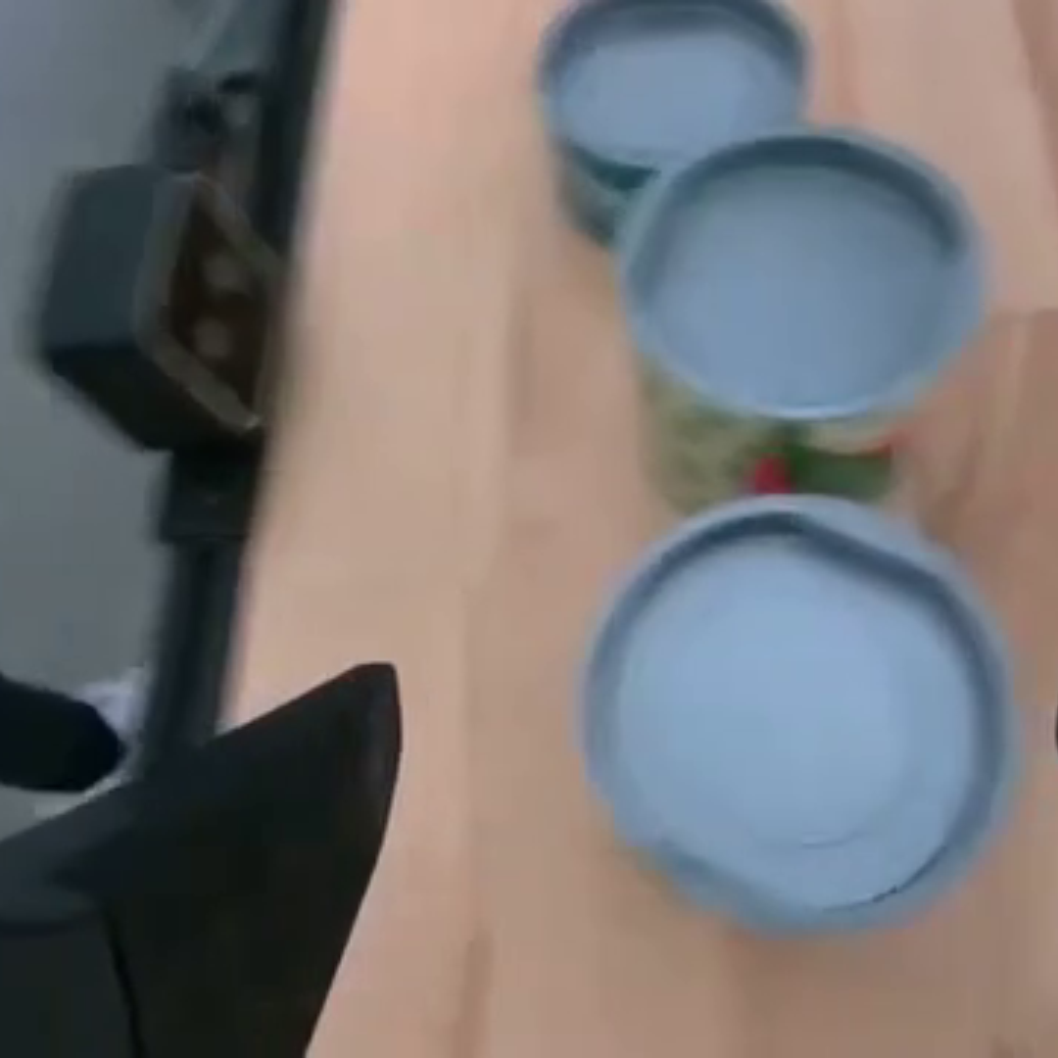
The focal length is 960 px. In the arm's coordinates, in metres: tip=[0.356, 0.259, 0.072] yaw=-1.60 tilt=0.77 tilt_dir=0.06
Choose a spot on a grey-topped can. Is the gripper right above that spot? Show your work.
Grey-topped can: pixel (800, 736)
Going straight down, the gripper lands at: (744, 754)
Offset right in the picture ≈ 0.009 m
Offset up in the picture ≈ 0.002 m
Picture right, in the arm's axes = (cos(yaw), sin(yaw)) = (cos(-1.60), sin(-1.60)) = (-0.029, -1.000)
Picture up, in the arm's axes = (-sin(yaw), cos(yaw)) = (1.000, -0.029)
Move = offset right · picture right + offset up · picture up = 0.009 · (-0.029, -1.000) + 0.002 · (1.000, -0.029) = (0.002, -0.009) m
New position = tip + move = (0.356, 0.259) + (0.002, -0.009) = (0.358, 0.250) m
Length of the move = √(0.002² + (-0.009)²) = 0.009 m
Lined up (within 0.02 m)? 0.009 < 0.02, so yes
